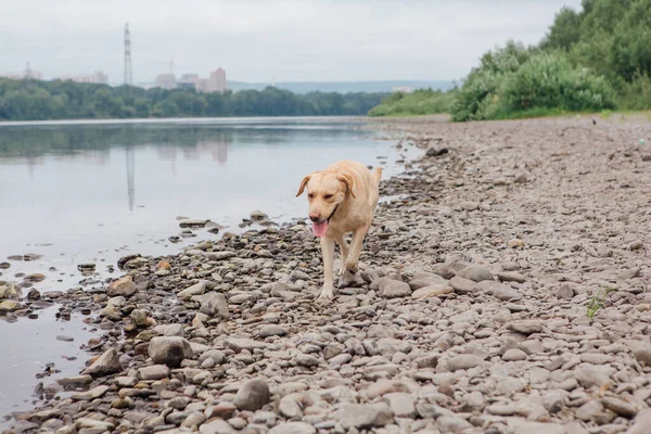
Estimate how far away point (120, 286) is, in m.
6.88
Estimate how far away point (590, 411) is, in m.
3.30
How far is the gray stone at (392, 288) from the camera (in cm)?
600.4
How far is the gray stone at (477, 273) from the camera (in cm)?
614.5
